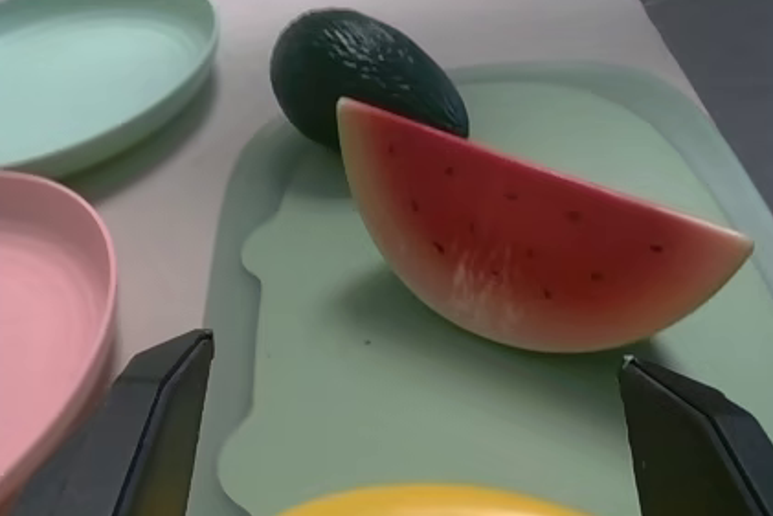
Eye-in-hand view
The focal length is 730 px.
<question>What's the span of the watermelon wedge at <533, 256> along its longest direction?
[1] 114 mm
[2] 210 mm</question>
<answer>1</answer>
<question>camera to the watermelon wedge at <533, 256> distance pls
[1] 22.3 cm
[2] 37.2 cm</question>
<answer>1</answer>
